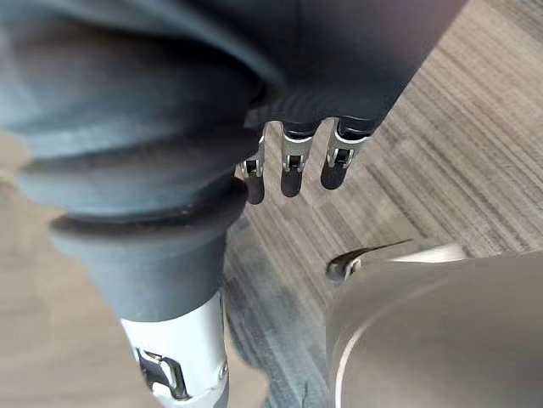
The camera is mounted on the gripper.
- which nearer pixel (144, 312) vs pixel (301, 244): Pixel (144, 312)
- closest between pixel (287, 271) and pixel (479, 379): Pixel (479, 379)
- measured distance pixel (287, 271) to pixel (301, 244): 68 millimetres
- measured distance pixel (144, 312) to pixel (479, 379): 103 millimetres
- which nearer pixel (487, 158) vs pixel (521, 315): Pixel (521, 315)
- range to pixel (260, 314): 569 millimetres
